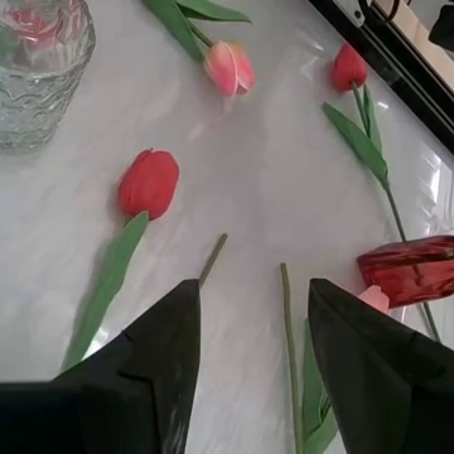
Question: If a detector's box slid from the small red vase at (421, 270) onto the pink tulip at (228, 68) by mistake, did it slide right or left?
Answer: left

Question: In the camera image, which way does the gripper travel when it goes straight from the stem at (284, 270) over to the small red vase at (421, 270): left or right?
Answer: right

